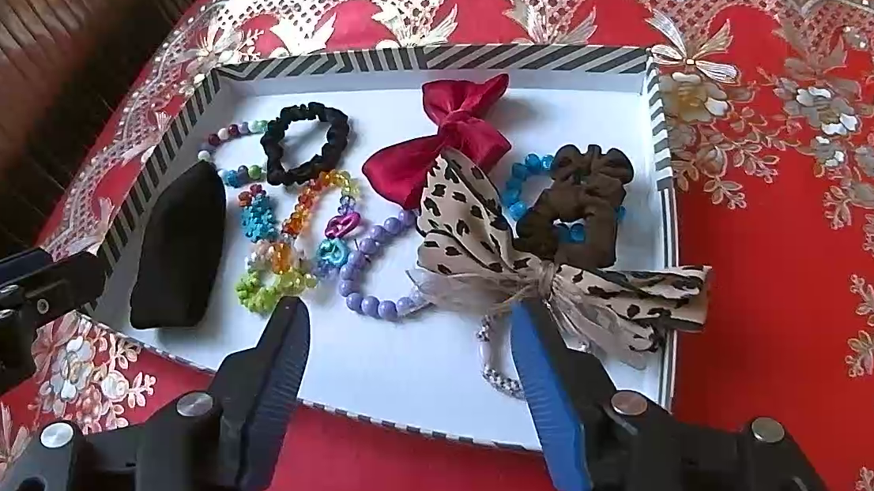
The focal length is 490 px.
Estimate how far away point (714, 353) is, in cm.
18.2
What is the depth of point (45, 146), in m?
0.486
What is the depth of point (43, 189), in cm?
48.5
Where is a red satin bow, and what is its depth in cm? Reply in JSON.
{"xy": [396, 170], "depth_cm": 27.0}
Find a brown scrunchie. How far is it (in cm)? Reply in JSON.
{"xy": [589, 184], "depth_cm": 22.2}
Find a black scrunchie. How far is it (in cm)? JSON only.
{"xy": [303, 113], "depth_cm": 33.2}
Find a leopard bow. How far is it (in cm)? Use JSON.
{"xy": [470, 262], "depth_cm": 21.3}
